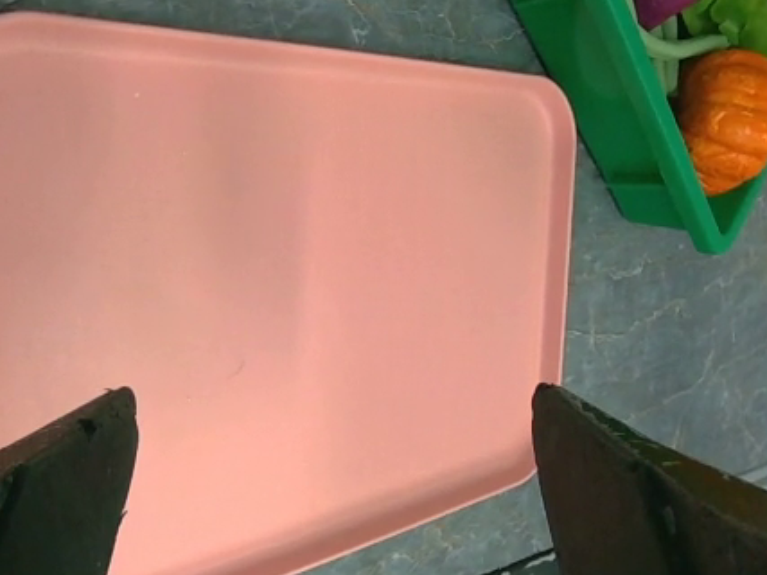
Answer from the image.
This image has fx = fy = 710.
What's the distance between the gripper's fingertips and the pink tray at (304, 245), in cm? 15.6
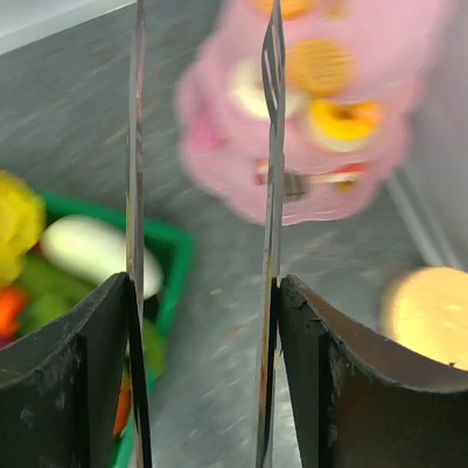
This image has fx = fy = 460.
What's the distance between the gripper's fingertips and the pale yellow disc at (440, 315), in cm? 39.7
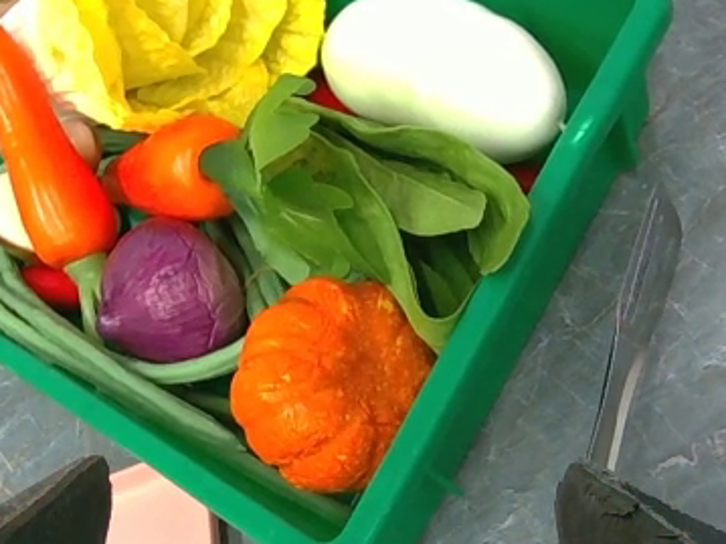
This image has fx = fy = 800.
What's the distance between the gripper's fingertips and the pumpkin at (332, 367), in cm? 12.1
